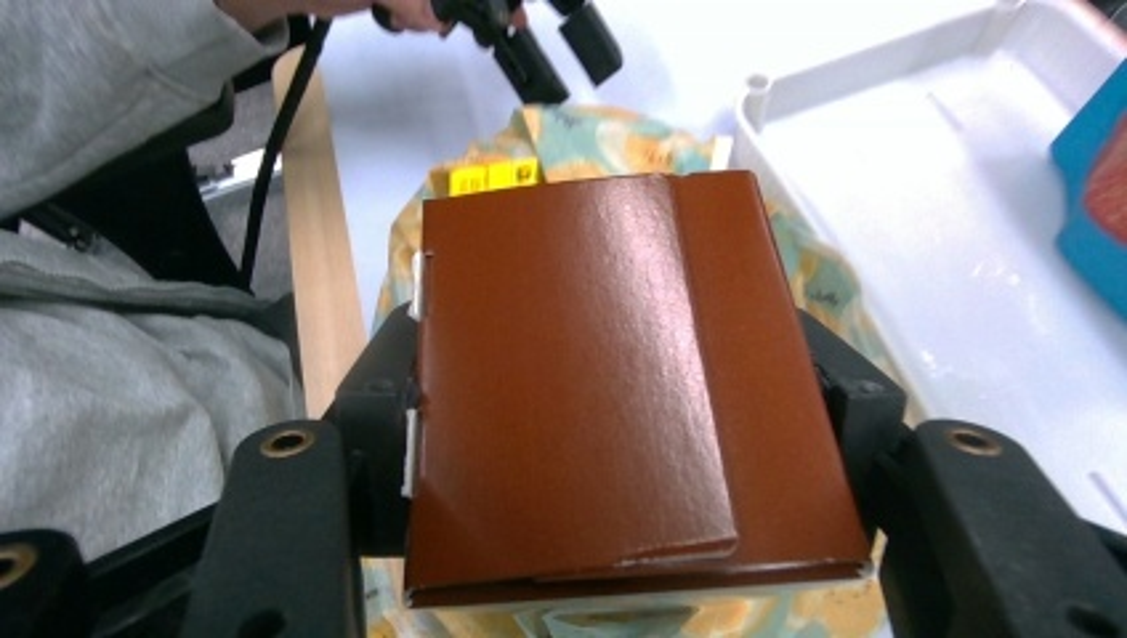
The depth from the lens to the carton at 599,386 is 3.2 in.
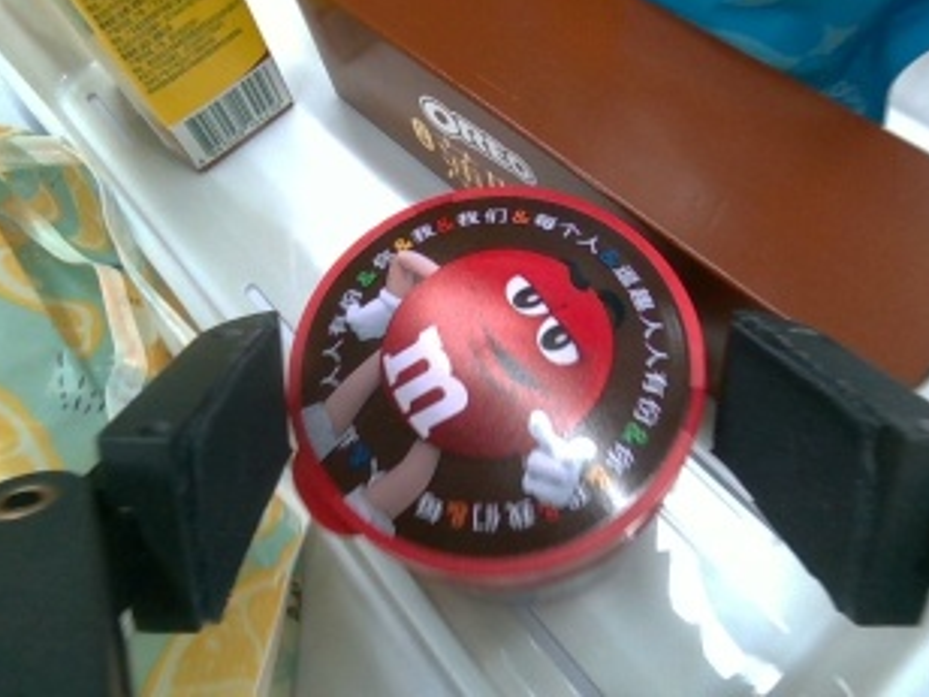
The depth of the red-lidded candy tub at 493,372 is 3.5 in.
